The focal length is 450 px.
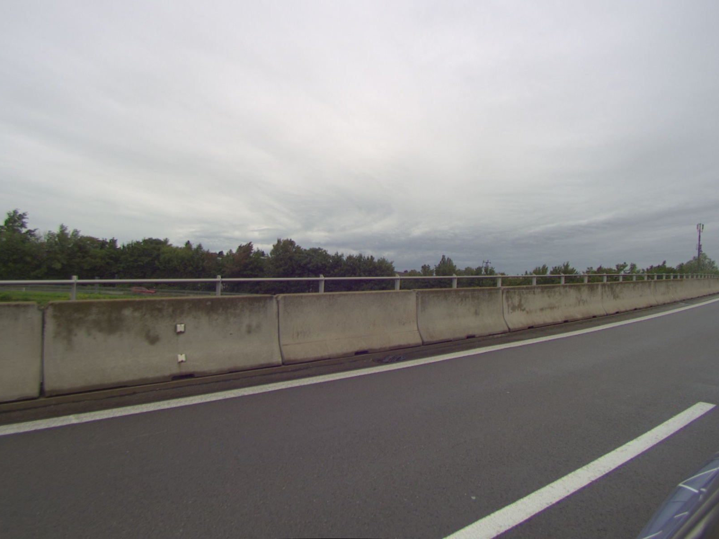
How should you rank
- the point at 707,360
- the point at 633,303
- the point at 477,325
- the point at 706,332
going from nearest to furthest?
the point at 707,360 < the point at 477,325 < the point at 706,332 < the point at 633,303

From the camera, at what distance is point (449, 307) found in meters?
9.25

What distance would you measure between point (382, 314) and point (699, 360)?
5.26 meters

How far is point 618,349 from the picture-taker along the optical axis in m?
8.66

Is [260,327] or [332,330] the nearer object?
[260,327]

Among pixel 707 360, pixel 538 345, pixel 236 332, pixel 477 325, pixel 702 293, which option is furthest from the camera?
pixel 702 293

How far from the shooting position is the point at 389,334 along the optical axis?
26.4 ft

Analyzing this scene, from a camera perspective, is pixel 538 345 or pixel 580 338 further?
pixel 580 338

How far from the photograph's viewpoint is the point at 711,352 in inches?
329

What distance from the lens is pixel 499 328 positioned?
401 inches

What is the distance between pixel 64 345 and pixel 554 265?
8134 centimetres

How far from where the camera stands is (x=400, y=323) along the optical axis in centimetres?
830

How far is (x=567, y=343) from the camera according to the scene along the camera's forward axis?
914 centimetres

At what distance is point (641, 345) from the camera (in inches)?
355

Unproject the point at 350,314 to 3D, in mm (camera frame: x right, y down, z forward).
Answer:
(-164, 735, 7605)

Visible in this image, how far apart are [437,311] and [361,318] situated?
1.99m

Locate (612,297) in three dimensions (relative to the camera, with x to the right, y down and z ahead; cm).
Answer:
(830, 87, 1519)

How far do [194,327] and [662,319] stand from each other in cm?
1377

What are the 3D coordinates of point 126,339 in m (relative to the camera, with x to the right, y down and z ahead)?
(-2.90, 0.83, 5.39)

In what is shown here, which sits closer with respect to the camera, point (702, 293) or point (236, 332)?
point (236, 332)

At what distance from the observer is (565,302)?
42.0ft

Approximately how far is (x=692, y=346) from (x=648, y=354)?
1833 mm

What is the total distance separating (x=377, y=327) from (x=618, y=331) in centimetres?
675
